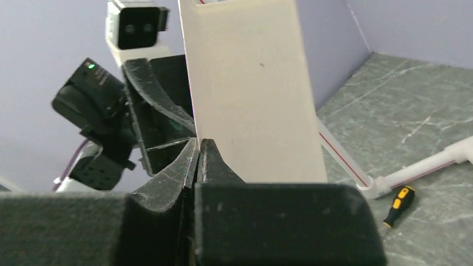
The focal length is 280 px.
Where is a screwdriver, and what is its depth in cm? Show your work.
Pixel: (404, 197)
Edges: (388, 226), (410, 187)
Apparent size = √((410 − 388)² + (226 − 187)²) = 45 px
Real size ≈ 8.5 cm
Depth = focal length × real size ÷ apparent size = 280 × 8.5 ÷ 45 = 52.9 cm
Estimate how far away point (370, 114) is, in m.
0.727
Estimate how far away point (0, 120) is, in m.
0.696
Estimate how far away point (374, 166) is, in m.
0.626
